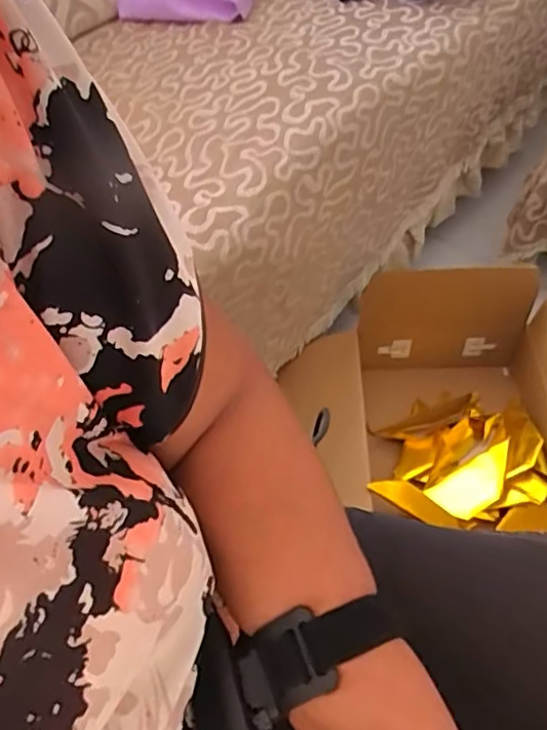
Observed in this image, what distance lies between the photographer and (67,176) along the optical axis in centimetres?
20.5

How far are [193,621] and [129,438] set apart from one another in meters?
0.086

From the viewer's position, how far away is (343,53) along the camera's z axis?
0.861m

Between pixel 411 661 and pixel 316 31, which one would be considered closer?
pixel 411 661

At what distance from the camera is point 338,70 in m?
0.831

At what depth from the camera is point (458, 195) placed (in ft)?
3.862

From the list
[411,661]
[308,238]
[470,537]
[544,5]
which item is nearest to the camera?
[411,661]

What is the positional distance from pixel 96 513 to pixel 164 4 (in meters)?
0.992

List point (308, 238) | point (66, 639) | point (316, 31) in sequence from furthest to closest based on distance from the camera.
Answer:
point (316, 31)
point (308, 238)
point (66, 639)

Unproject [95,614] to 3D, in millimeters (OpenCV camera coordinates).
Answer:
(-67, 93, 233)

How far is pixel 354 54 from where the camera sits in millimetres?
860

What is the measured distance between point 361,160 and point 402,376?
0.371m

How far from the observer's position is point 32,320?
0.204m

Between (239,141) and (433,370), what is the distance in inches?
19.47

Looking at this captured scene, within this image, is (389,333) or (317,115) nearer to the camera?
(317,115)

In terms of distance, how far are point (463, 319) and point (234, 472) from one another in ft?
2.293

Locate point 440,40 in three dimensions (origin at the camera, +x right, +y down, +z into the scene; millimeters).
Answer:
(254, -493, 902)

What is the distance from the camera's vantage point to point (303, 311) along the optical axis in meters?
0.870

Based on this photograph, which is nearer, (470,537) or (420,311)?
(470,537)

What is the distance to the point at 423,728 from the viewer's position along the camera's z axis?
0.872 feet

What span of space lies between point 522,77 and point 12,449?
1.251m

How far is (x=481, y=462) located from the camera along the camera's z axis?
2.789 feet

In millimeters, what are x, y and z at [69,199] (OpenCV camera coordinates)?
(-72, -58, 209)
